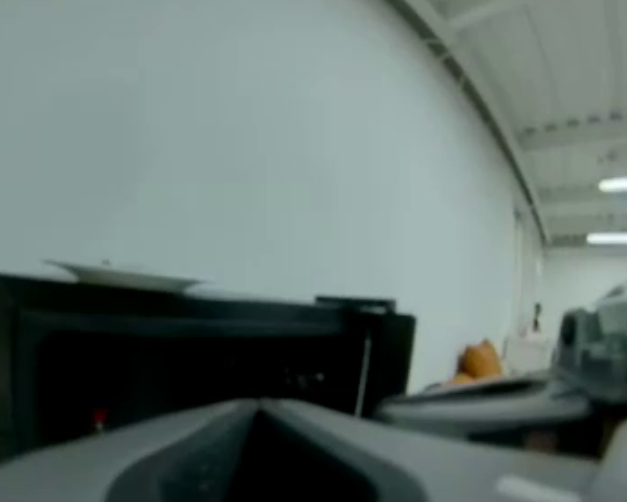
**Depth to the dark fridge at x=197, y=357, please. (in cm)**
Approximately 44.2 cm.

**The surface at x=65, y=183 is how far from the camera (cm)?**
Approximately 35.3 cm.

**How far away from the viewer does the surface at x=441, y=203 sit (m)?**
Approximately 1.360 m.

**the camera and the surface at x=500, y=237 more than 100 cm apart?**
Yes.

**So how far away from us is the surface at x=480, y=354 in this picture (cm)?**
Approximately 147.6 cm.

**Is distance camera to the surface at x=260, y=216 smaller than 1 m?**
Yes.

